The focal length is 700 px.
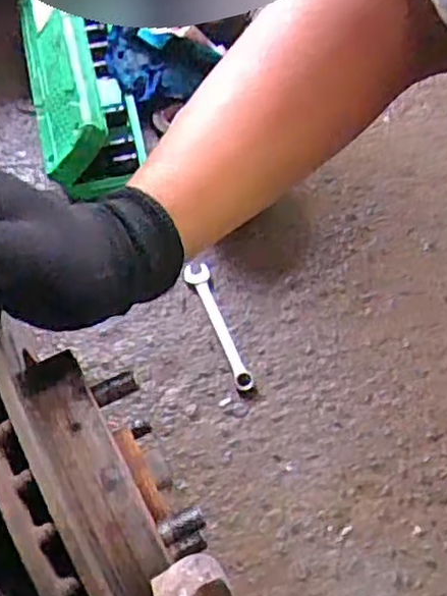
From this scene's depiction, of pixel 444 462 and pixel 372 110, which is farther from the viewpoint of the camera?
pixel 444 462

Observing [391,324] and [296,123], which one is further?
[391,324]

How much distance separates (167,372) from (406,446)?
243 millimetres

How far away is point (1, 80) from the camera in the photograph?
31.39 inches

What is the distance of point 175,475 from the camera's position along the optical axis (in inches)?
25.69

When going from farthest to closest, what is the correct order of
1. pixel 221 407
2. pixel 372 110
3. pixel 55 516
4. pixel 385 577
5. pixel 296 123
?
pixel 221 407 → pixel 385 577 → pixel 372 110 → pixel 296 123 → pixel 55 516

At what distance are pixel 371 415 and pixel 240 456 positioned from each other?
13.5 cm

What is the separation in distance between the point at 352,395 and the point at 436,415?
8.3cm

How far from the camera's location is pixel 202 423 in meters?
0.672

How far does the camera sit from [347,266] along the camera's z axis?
2.466 ft

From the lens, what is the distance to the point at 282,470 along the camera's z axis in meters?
0.655

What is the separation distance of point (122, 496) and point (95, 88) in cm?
53.2

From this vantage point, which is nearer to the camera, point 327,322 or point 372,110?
point 372,110

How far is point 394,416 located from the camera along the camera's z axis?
2.233ft

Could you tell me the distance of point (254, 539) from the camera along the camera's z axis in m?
0.625

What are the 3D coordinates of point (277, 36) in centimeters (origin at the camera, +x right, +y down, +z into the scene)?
(2.7, -12.9, 34.9)

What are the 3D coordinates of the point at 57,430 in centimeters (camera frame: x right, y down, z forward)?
(-6.8, 5.4, 28.2)

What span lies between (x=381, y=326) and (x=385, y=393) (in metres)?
0.073

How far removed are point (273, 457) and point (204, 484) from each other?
7.0 centimetres

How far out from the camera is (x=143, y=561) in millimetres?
272

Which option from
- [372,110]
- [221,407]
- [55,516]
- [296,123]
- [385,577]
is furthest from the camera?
[221,407]

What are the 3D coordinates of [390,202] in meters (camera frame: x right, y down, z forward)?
(0.187, -0.107, 0.787)

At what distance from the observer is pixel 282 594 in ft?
1.980
